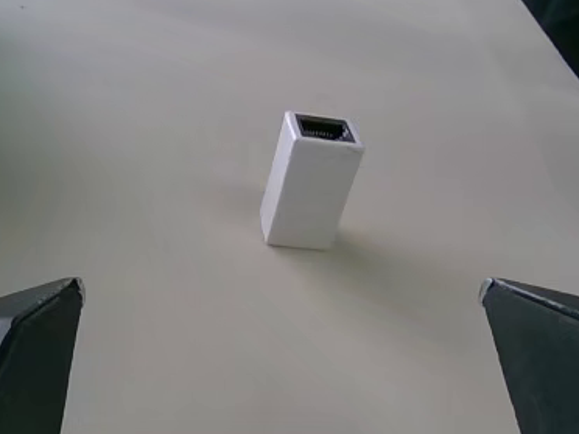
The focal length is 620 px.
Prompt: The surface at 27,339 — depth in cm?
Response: 7.4 centimetres

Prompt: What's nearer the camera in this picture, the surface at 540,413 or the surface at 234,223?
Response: the surface at 540,413

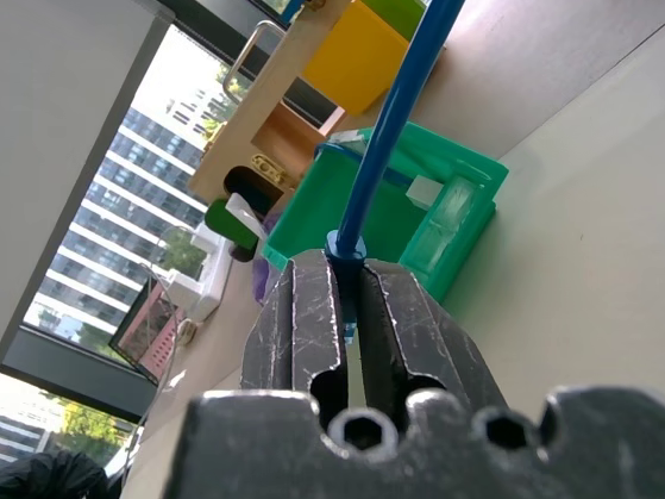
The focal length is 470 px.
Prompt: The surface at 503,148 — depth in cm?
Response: 31.2 centimetres

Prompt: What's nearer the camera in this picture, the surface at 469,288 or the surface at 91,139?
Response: the surface at 469,288

